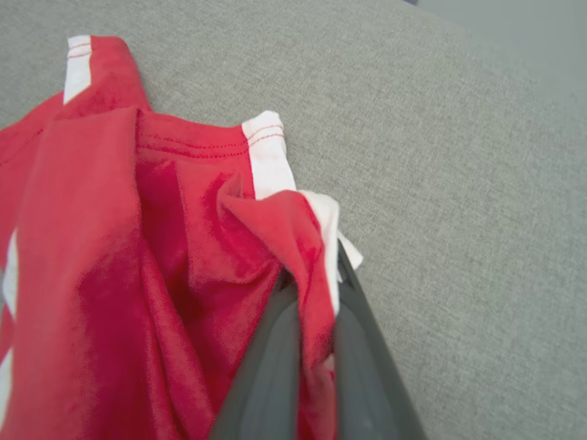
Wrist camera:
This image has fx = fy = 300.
Q1. Is the spot at pixel (x=505, y=412) nearer than 300 millimetres to the camera or not? (yes/no)
A1. yes

Q2. Given 60 millimetres, is the spot at pixel (x=563, y=382) nearer the camera than that? (yes/no)
A2. no

Q3. How do the spot at pixel (x=320, y=87) and the spot at pixel (x=472, y=279) compare, which is closer to the camera?
A3. spot at pixel (x=472, y=279)

Q4. Depth reading at the spot at pixel (x=556, y=223)? Use millimeters. Just the number.
A4. 169

